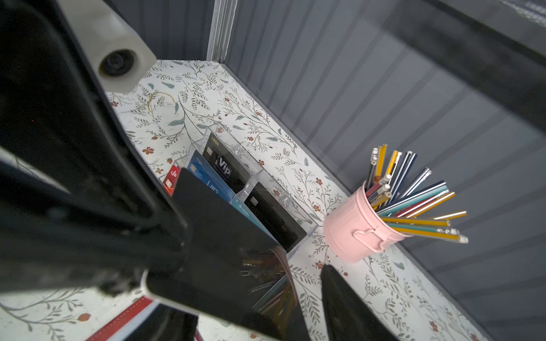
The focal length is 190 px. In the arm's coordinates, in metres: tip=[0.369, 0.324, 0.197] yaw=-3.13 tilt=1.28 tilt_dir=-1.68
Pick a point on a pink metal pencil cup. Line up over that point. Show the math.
Pink metal pencil cup: pixel (359, 236)
Where the gripper would land: (199, 331)
Gap right in the image ~ 0.209 m
Gap up in the image ~ 0.107 m
Image right, in the arm's axes = (cos(yaw), sin(yaw)) = (cos(-3.13), sin(-3.13)) = (-1.000, -0.012)
Image up, in the arm's axes = (-sin(yaw), cos(yaw)) = (0.012, -1.000)
Move = gap right * image right + gap up * image up = 0.209 * (-1.000, -0.012) + 0.107 * (0.012, -1.000) = (-0.208, -0.110) m
New position = tip + move = (0.369, 0.324) + (-0.208, -0.110) = (0.161, 0.214) m
Distance to move = sqrt((-0.208)**2 + (-0.110)**2) = 0.235 m
Lined up already (within 0.02 m)? 0.235 >= 0.02, so no
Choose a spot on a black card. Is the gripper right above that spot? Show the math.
Black card: pixel (270, 212)
Where the gripper would land: (199, 331)
Gap right in the image ~ 0.055 m
Gap up in the image ~ 0.108 m
Image right, in the arm's axes = (cos(yaw), sin(yaw)) = (cos(-3.13), sin(-3.13)) = (-1.000, -0.012)
Image up, in the arm's axes = (-sin(yaw), cos(yaw)) = (0.012, -1.000)
Move = gap right * image right + gap up * image up = 0.055 * (-1.000, -0.012) + 0.108 * (0.012, -1.000) = (-0.054, -0.109) m
New position = tip + move = (0.369, 0.324) + (-0.054, -0.109) = (0.315, 0.215) m
Distance to move = sqrt((-0.054)**2 + (-0.109)**2) = 0.122 m
Lined up (within 0.02 m)? 0.122 >= 0.02, so no
